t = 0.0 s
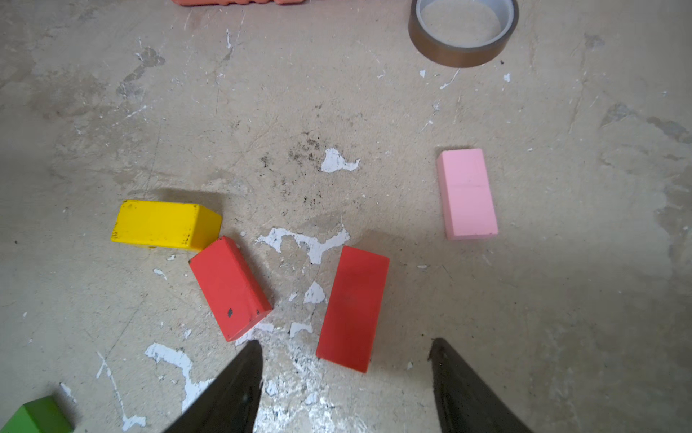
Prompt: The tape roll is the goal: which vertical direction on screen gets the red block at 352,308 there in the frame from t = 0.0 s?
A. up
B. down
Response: A.

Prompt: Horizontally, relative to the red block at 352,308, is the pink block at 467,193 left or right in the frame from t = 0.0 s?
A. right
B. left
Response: A.

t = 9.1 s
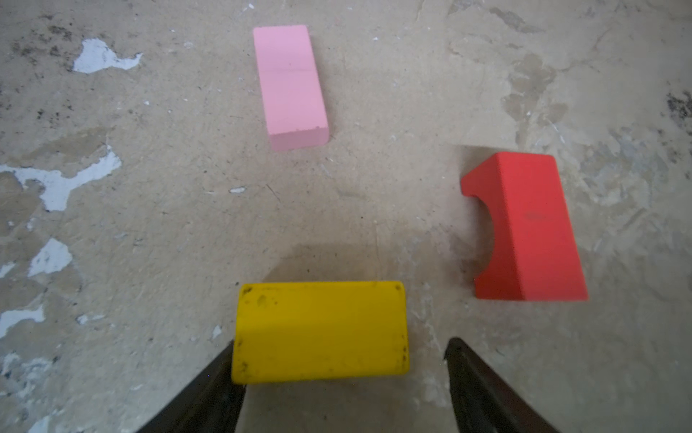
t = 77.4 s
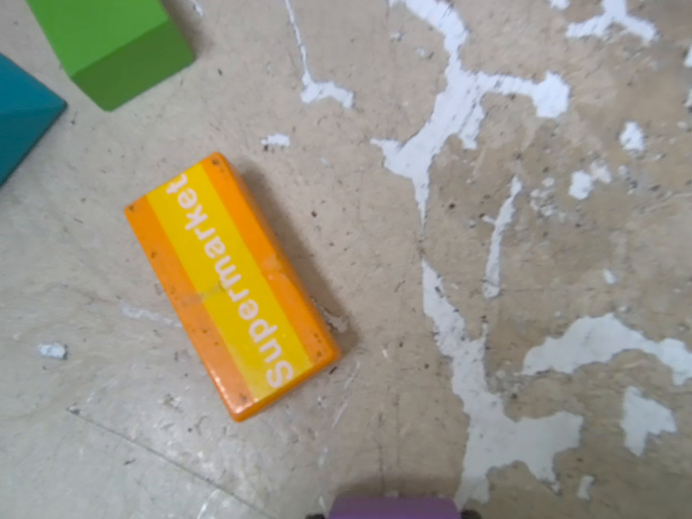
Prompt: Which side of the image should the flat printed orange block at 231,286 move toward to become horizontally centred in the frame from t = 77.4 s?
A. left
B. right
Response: B.

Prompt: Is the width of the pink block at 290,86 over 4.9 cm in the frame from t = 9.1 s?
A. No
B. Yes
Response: A.

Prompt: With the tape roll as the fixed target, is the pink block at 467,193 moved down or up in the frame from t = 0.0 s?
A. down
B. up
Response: B.

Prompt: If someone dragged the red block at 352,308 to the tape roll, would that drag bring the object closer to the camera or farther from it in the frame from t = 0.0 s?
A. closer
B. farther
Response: B.

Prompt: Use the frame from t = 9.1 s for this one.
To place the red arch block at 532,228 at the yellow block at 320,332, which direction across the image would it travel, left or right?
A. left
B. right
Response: A.

